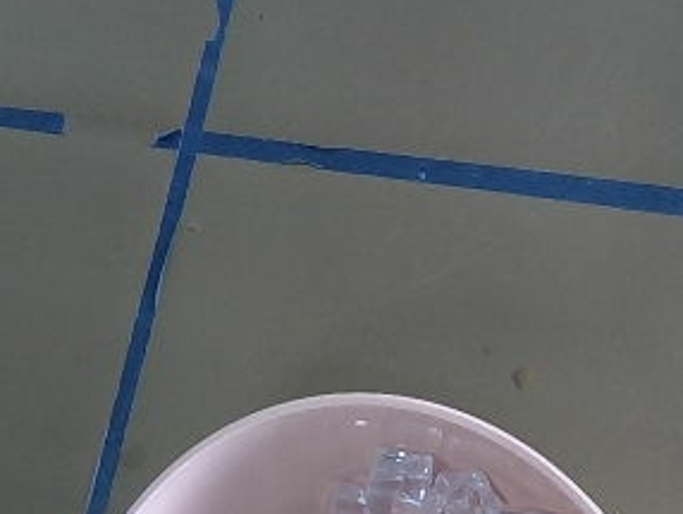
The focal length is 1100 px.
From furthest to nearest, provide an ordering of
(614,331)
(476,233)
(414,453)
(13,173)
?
(13,173), (476,233), (614,331), (414,453)

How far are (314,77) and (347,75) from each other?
1.6cm

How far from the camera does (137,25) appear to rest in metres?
0.526

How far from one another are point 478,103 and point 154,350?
174 millimetres

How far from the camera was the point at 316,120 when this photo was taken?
47.0cm

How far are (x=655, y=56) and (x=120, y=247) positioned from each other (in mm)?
245

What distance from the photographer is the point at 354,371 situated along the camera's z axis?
43.7 cm

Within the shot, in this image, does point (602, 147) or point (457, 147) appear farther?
point (457, 147)

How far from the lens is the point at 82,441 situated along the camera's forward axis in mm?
490

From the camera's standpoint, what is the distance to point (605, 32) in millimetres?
419

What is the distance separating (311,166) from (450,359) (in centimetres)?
10.5

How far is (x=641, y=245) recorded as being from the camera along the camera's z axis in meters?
0.395

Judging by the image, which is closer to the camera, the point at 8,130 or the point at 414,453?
the point at 414,453

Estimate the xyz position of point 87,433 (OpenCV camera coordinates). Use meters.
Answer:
(-0.111, 0.077, 0.490)

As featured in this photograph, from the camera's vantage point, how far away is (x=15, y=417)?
0.510 meters

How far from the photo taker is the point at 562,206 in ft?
1.351

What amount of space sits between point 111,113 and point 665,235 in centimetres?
26.3

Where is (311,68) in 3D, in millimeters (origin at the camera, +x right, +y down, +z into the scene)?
(-12, -80, 476)

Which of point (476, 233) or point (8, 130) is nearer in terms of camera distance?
point (476, 233)

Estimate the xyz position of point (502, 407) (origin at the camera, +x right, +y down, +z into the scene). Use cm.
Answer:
(6.0, 5.6, 40.6)

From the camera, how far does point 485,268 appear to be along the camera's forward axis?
421mm

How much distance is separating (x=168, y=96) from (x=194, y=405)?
0.461 ft

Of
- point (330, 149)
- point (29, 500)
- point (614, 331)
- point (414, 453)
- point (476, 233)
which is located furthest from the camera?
point (29, 500)
